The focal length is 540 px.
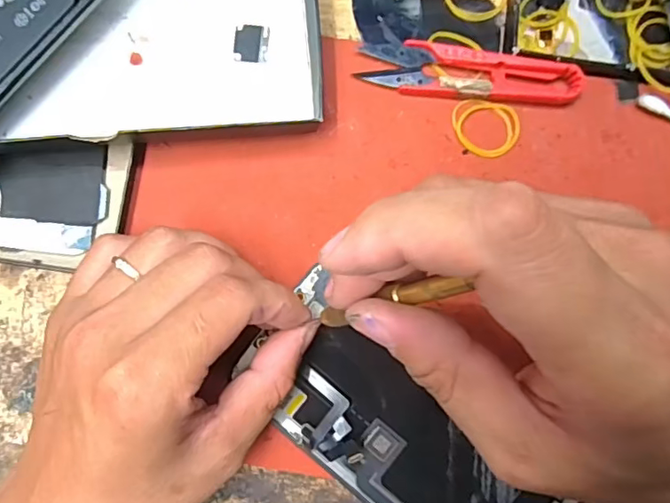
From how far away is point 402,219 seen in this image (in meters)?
0.121

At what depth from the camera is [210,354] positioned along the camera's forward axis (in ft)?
0.592

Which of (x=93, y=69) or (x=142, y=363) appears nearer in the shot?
(x=142, y=363)

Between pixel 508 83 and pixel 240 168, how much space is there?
131 millimetres

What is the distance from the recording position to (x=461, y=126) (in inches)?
10.57

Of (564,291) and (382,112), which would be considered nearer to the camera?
(564,291)

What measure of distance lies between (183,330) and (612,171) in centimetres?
21.5

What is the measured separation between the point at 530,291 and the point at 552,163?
0.585 ft

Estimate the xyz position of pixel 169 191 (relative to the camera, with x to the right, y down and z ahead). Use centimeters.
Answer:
(-7.8, -2.8, 24.8)

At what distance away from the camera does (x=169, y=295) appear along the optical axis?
18.9cm

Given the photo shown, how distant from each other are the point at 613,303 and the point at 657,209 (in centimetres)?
18.6

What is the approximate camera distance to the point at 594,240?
136 mm

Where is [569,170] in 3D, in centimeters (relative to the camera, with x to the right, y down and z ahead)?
(10.8, -3.8, 27.4)

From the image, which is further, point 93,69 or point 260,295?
point 93,69

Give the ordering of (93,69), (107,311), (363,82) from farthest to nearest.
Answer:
(363,82) > (93,69) > (107,311)

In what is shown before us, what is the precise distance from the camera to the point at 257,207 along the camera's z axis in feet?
0.837

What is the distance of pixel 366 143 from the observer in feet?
0.868

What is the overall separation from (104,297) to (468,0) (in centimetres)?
22.6

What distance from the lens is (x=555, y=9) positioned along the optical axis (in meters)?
0.284

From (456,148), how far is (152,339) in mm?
170

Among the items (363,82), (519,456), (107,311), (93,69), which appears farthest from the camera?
(363,82)

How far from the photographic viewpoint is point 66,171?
0.795 ft

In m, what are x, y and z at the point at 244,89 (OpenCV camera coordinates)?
(-0.042, -0.073, 0.245)
